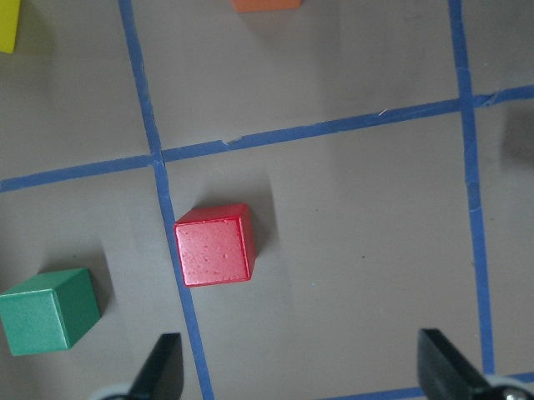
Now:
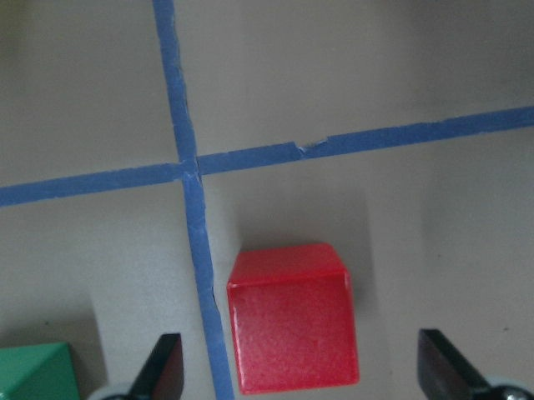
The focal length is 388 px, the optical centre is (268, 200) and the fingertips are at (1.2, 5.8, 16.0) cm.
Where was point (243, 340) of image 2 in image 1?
[184, 256]
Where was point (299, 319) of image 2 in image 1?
[215, 243]
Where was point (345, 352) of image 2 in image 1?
[241, 261]
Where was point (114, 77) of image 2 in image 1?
[107, 102]
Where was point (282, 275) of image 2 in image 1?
[206, 219]
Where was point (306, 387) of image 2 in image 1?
[221, 282]
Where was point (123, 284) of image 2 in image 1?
[120, 231]
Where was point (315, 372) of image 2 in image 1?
[225, 273]
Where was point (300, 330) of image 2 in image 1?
[216, 249]
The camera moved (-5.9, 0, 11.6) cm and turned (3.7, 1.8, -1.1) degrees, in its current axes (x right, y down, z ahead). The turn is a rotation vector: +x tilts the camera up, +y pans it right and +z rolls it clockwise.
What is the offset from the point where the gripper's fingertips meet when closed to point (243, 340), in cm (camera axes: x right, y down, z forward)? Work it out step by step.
Match in image 1: (184, 256)
Lens distortion: small
With the camera's turn undone = (184, 256) rotated by (-3.7, -1.8, 1.1) degrees = (169, 281)
Parallax in x = 169 - 243 = -74 px
Pixels from centre = 169 - 268 = -99 px
Depth = (focal length · move right - pixels from centre · move ahead) / parallax = (388 · (-5.9) - (-99) · 11.6) / (-74) = (-2289.2 - (-1148.4)) / (-74) = -1140.8 / (-74) = 15.4 cm
Right of the camera = (x - centre x) · depth / focal length = (243 - 268) · 15.4 / 388 = -1.0 cm
Down from the camera = (y - centre y) · depth / focal length = (340 - 200) · 15.4 / 388 = 5.6 cm
From the fingertips = (right, down, depth) - fingertips = (-1.0, 5.6, 15.4) - (1.2, 5.8, 16.0) = (-2.2, -0.2, -0.6) cm
Would the fingertips close on that exact spot? maybe
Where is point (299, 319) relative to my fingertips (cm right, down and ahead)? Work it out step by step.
Match in image 1: (215, 243)
Lens distortion: small
With the camera's turn undone = (215, 243) rotated by (-3.7, -1.8, 1.1) degrees = (201, 268)
Parallax in x = 201 - 299 = -98 px
Pixels from centre = 201 - 268 = -67 px
Depth = (focal length · move right - pixels from centre · move ahead) / parallax = (388 · (-5.9) - (-67) · 11.6) / (-98) = (-2289.2 - (-777.2)) / (-98) = -1512 / (-98) = 15.4 cm
Right of the camera = (x - centre x) · depth / focal length = (299 - 268) · 15.4 / 388 = 1.2 cm
Down from the camera = (y - centre y) · depth / focal length = (319 - 200) · 15.4 / 388 = 4.7 cm
From the fingertips = (right, down, depth) - fingertips = (1.2, 4.7, 15.4) - (1.2, 5.8, 16.0) = (0.0, -1.1, -0.6) cm
Would the fingertips close on that exact spot? maybe
